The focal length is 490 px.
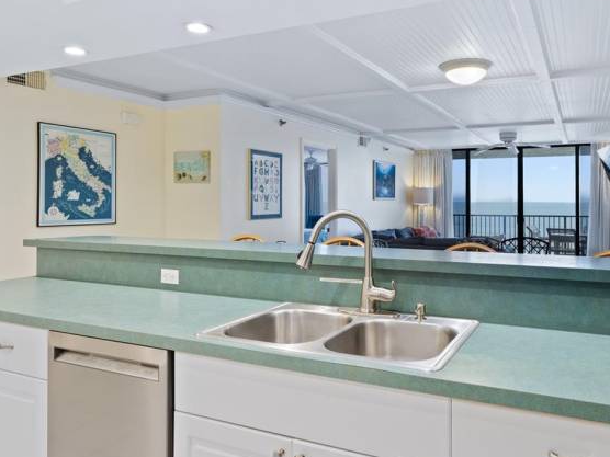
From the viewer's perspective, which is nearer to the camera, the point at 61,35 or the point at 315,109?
the point at 61,35

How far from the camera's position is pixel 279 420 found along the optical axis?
146 centimetres

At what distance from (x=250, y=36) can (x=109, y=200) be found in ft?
7.36

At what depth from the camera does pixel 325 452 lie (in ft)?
4.51

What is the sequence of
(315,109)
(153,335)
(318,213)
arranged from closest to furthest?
(153,335) → (315,109) → (318,213)

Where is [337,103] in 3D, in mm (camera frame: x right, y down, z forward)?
(367, -1348, 5164)

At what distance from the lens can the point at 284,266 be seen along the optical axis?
2.13 m

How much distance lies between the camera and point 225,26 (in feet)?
7.76

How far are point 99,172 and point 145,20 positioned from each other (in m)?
2.50

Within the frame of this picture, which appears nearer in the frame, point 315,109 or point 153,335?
point 153,335

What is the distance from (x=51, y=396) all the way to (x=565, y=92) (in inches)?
182

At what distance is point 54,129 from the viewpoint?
422 cm

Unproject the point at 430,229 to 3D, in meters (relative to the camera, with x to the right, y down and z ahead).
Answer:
(2.51, 0.02, 9.38)

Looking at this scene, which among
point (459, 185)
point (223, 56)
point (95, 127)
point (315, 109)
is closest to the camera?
point (223, 56)

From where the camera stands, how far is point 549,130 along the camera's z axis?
21.5 ft

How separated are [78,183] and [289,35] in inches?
92.7

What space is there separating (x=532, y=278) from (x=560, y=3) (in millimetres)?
1741

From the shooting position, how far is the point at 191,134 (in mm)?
5055

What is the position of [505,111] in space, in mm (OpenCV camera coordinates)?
(2345, -1372, 5345)

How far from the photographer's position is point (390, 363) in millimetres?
1310

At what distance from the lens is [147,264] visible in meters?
2.55

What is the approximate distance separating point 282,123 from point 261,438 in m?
4.57
